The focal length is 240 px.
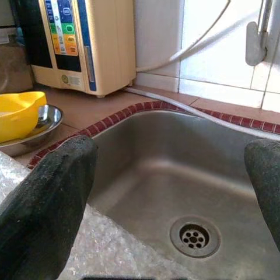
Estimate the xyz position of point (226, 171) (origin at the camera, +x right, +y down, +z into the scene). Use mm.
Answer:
(172, 64, 458)

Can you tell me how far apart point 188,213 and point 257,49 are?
316mm

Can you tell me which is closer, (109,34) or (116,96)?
(109,34)

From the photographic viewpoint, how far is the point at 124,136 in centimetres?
47.2

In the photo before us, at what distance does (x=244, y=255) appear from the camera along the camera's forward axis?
0.363 metres

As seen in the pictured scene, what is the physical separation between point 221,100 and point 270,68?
4.50 inches

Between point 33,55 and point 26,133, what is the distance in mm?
278

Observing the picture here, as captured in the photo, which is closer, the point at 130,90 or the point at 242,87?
the point at 242,87

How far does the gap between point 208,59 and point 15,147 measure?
399 mm

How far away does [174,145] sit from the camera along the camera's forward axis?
0.501 meters

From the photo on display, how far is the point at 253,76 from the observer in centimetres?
45.0

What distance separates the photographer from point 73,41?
454 millimetres

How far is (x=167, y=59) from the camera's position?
20.89 inches

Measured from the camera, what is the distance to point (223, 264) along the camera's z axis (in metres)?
0.358

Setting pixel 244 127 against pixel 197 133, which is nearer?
pixel 244 127

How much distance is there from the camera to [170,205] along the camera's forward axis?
1.497 feet

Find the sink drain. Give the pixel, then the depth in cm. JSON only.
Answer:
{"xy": [194, 236], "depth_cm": 40.5}

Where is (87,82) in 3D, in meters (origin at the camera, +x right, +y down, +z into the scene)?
(-0.109, -0.120, 0.482)
